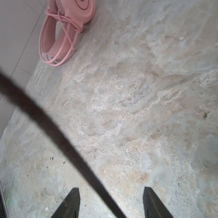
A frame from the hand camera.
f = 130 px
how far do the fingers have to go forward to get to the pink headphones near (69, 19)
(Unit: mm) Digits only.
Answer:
334
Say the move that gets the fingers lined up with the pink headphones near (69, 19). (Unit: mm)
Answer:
left by 99, up by 159
